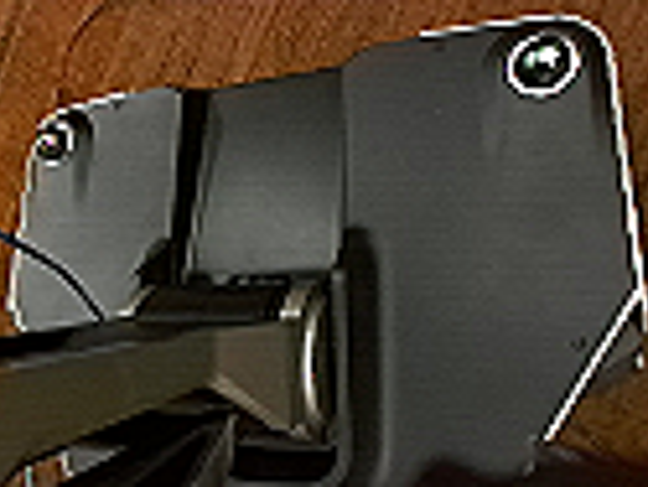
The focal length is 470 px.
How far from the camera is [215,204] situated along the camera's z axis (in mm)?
517

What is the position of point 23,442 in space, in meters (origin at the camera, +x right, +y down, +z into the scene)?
(-0.108, 0.072, 0.165)

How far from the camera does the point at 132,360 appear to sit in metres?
0.206

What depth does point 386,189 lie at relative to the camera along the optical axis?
1.417ft

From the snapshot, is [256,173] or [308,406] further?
[256,173]

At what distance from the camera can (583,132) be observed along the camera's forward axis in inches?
15.45

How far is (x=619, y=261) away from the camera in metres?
0.376

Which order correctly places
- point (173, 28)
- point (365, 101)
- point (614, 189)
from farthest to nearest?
point (173, 28) → point (365, 101) → point (614, 189)

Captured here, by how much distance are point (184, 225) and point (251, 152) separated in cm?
11.0

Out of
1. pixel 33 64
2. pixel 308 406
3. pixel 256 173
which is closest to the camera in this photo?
pixel 308 406

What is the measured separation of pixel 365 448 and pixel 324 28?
638 millimetres

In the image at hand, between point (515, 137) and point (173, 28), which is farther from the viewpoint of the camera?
point (173, 28)

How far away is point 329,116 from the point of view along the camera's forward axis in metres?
0.505

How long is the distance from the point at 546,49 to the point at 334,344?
30.4 centimetres

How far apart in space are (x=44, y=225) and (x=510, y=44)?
0.536 m

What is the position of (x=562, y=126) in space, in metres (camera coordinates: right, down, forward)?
(0.199, -0.098, 0.398)

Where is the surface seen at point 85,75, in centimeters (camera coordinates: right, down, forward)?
(-46.7, -33.1, 90.3)

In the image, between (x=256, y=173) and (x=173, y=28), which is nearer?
(x=256, y=173)

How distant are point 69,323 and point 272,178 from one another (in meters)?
0.281

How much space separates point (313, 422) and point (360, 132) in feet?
0.858

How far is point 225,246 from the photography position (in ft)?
1.645

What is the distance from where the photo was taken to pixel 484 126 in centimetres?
41.7

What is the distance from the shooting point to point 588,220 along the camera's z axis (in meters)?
0.386
